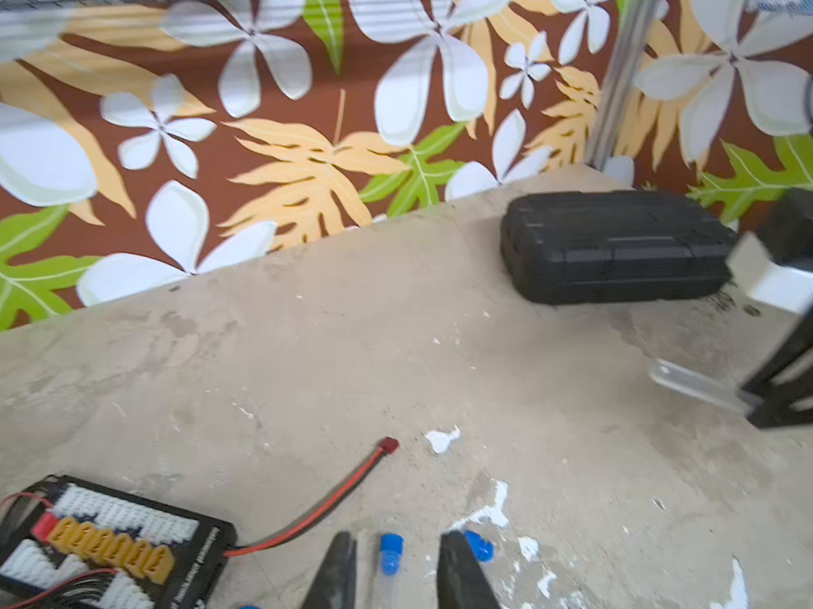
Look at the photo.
Prompt: What two moves in the plane at right angles to the fingers would put the TCP in line with the black charging board seen at (103, 560), in mm?
Response: left by 183 mm, then down by 168 mm

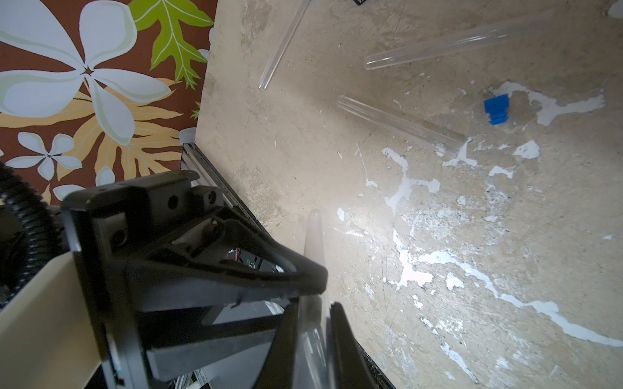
Prompt: What two moves in the plane at right angles to the fingers would put the TCP in line with the mid-table stopper, in mm?
Response: right by 151 mm, then up by 66 mm

